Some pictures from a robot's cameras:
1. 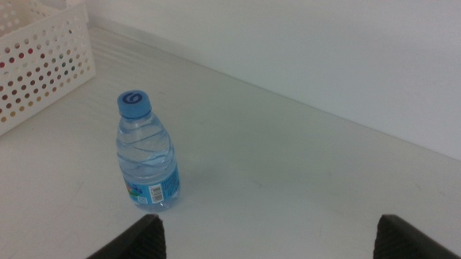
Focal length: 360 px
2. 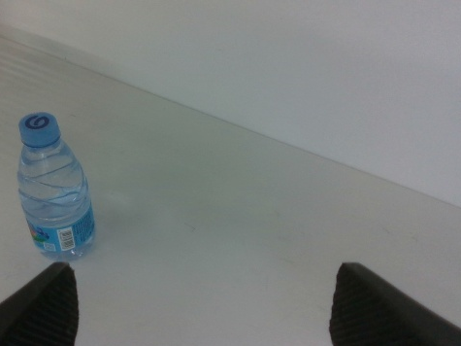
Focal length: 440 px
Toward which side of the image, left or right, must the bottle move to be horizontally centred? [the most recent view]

right

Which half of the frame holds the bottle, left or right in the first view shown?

left

